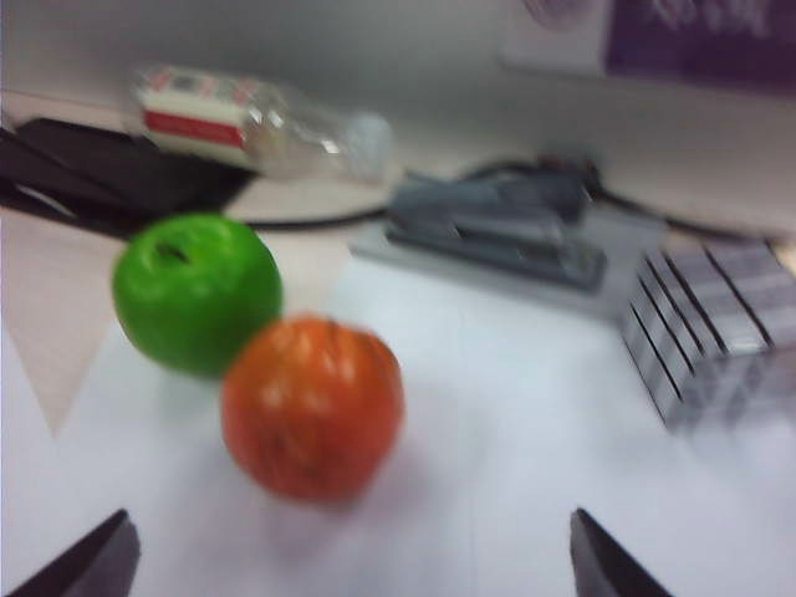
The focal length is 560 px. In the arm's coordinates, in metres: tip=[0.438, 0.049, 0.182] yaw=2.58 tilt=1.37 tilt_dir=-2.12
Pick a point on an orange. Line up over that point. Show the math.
Orange: pixel (312, 406)
Where the gripper would land: below the picture
Error right in the picture ~ -0.034 m
Error up in the picture ~ 0.080 m
Picture right, in the arm's axes = (cos(yaw), sin(yaw)) = (cos(2.58), sin(2.58)) = (-0.846, 0.533)
Picture up, in the arm's axes = (-sin(yaw), cos(yaw)) = (-0.533, -0.846)
Move = error right * picture right + error up * picture up = -0.034 * (-0.846, 0.533) + 0.080 * (-0.533, -0.846) = (-0.014, -0.086) m
Goal = tip + move = (0.438, 0.049) + (-0.014, -0.086) = (0.424, -0.037) m
Distance to move = sqrt((-0.014)**2 + (-0.086)**2) = 0.087 m
Lined up to begin with (within 0.02 m)? 0.087 >= 0.02, so no
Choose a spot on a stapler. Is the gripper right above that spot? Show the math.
Stapler: pixel (498, 231)
Where the gripper would land: below the picture
Error right in the picture ~ 0.051 m
Error up in the picture ~ 0.233 m
Picture right, in the arm's axes = (cos(yaw), sin(yaw)) = (cos(2.58), sin(2.58)) = (-0.846, 0.533)
Picture up, in the arm's axes = (-sin(yaw), cos(yaw)) = (-0.533, -0.846)
Move = error right * picture right + error up * picture up = 0.051 * (-0.846, 0.533) + 0.233 * (-0.533, -0.846) = (-0.167, -0.170) m
Goal = tip + move = (0.438, 0.049) + (-0.167, -0.170) = (0.271, -0.121) m
Distance to move = sqrt((-0.167)**2 + (-0.170)**2) = 0.238 m
Lined up (within 0.02 m)? 0.238 >= 0.02, so no
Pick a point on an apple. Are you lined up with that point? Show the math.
Apple: pixel (197, 290)
Where the gripper would land: below the picture
Error right in the picture ~ -0.098 m
Error up in the picture ~ 0.150 m
Picture right, in the arm's axes = (cos(yaw), sin(yaw)) = (cos(2.58), sin(2.58)) = (-0.846, 0.533)
Picture up, in the arm's axes = (-sin(yaw), cos(yaw)) = (-0.533, -0.846)
Move = error right * picture right + error up * picture up = -0.098 * (-0.846, 0.533) + 0.150 * (-0.533, -0.846) = (0.003, -0.179) m
Goal = tip + move = (0.438, 0.049) + (0.003, -0.179) = (0.441, -0.130) m
Distance to move = sqrt(0.003**2 + (-0.179)**2) = 0.179 m
Lined up (within 0.02 m)? 0.179 >= 0.02, so no
